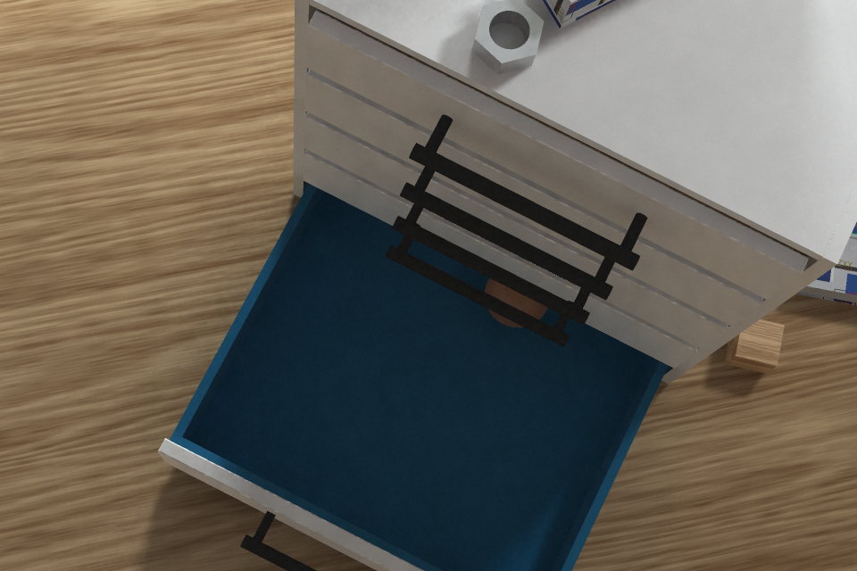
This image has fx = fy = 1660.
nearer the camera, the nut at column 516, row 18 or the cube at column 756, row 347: nut
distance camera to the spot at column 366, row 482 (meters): 1.41
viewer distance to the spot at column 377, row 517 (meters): 1.40
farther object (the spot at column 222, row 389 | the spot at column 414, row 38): spot at column 222, row 389
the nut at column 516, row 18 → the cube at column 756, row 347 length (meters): 0.53
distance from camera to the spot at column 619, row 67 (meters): 1.03
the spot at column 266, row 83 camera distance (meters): 1.49
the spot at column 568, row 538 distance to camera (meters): 1.40
